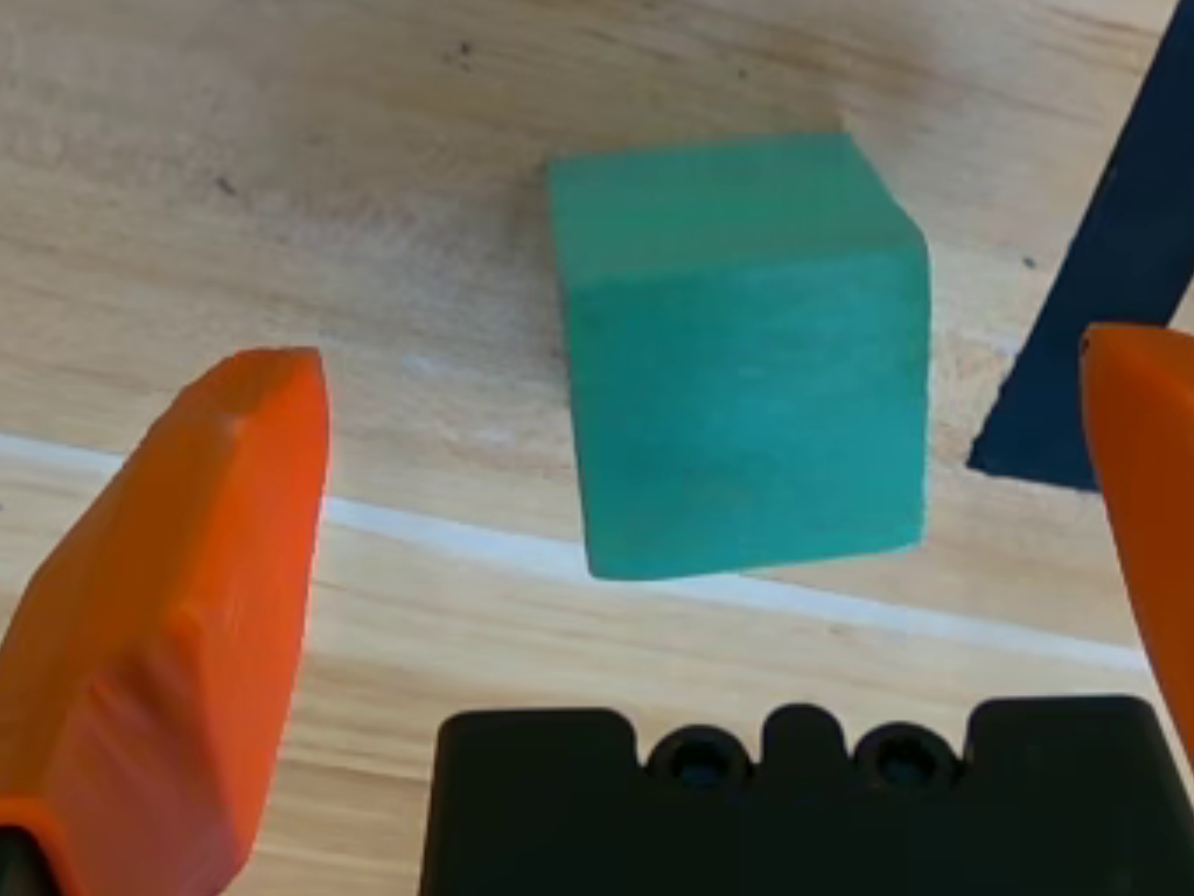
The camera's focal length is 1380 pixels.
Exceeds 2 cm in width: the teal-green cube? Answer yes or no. Yes
